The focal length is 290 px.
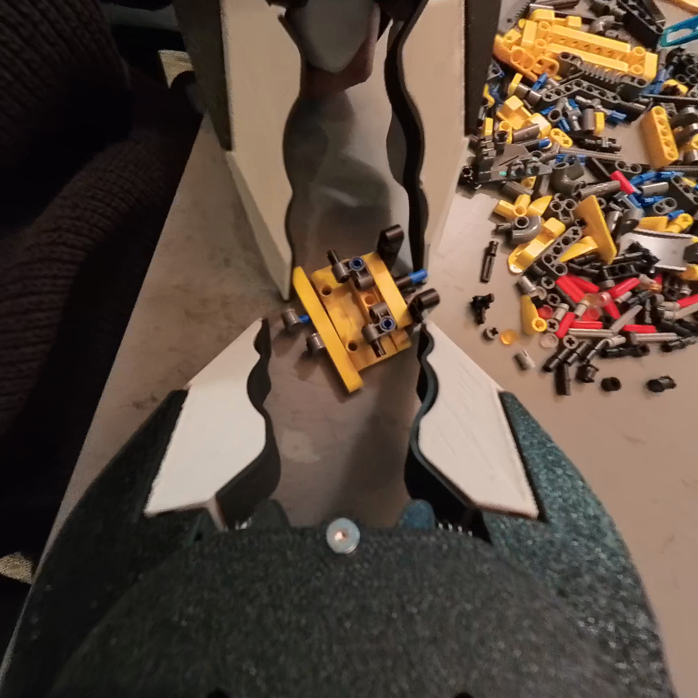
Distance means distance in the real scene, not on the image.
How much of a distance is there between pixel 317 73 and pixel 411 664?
20.9cm

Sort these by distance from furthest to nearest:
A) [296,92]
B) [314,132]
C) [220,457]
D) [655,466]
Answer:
1. [314,132]
2. [655,466]
3. [296,92]
4. [220,457]

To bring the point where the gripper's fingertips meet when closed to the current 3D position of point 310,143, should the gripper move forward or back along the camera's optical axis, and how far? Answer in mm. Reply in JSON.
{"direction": "forward", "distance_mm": 26}

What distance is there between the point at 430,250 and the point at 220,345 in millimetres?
116

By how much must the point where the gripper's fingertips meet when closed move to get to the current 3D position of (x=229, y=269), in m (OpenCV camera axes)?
(-0.065, -0.029, 0.007)

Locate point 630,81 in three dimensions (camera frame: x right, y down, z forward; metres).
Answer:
(0.177, -0.168, 0.184)

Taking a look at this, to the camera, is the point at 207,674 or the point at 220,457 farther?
the point at 220,457

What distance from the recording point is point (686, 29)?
0.21 metres

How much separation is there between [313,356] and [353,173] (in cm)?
11.3

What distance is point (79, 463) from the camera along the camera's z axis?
0.14 meters

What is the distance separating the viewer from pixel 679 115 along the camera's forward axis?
17.8 cm

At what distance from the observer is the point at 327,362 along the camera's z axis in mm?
151

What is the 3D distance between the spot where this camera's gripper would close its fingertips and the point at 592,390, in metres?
0.13

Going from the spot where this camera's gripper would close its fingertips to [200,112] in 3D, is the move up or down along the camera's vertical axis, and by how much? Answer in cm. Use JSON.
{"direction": "up", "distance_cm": 13.8}

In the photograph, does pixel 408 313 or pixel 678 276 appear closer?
pixel 408 313

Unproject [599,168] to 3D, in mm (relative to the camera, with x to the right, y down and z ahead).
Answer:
(152, -109, 177)

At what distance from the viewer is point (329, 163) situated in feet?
0.58

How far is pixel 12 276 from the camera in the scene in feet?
0.39

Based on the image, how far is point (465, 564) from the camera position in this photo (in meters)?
0.05

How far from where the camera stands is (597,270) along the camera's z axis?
0.532 ft

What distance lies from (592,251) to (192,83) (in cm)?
27.7

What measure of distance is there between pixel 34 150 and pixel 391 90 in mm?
154

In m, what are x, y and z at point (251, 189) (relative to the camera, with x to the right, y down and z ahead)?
(-0.038, -0.062, 0.114)

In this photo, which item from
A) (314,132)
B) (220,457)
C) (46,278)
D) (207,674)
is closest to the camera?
(207,674)

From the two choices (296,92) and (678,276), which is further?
(678,276)

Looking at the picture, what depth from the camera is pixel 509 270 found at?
0.17 m

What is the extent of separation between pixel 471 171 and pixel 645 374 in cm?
14.8
